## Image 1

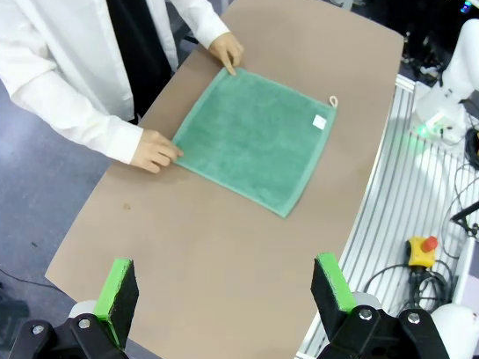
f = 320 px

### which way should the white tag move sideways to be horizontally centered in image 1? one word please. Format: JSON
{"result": "left"}

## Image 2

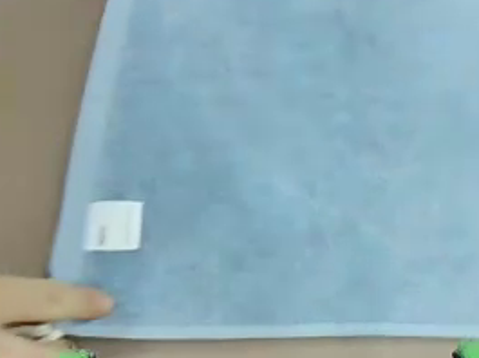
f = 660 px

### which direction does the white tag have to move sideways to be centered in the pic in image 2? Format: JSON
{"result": "right"}

